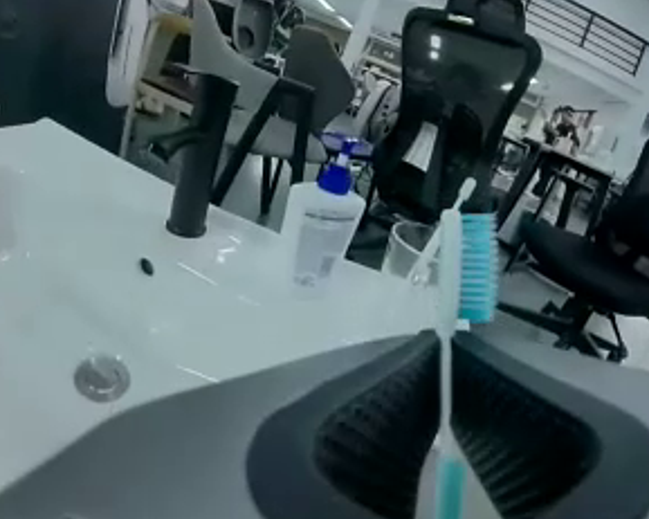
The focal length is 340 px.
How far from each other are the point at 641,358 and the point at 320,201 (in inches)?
80.11

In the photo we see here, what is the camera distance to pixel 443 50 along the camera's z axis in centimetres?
87.5

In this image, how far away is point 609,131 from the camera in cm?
393.8

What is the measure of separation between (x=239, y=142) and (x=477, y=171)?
2.458ft

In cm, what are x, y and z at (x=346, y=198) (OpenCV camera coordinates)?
(2.0, -5.7, 32.4)

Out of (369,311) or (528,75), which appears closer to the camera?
(369,311)

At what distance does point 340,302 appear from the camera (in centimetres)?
37.5

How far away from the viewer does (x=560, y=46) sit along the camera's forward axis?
3547mm

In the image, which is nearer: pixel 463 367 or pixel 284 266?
pixel 463 367

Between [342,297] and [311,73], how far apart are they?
105.0 centimetres

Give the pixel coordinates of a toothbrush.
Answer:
[448, 497]

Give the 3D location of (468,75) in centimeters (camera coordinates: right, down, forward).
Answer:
(42.0, -55.8, 86.0)

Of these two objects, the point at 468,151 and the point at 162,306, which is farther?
the point at 468,151

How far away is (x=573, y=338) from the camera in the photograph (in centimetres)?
105.3

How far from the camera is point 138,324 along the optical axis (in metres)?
0.296

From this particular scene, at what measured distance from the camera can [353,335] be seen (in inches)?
13.38

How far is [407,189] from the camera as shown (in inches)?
44.03

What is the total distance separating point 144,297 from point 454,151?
3.298 feet
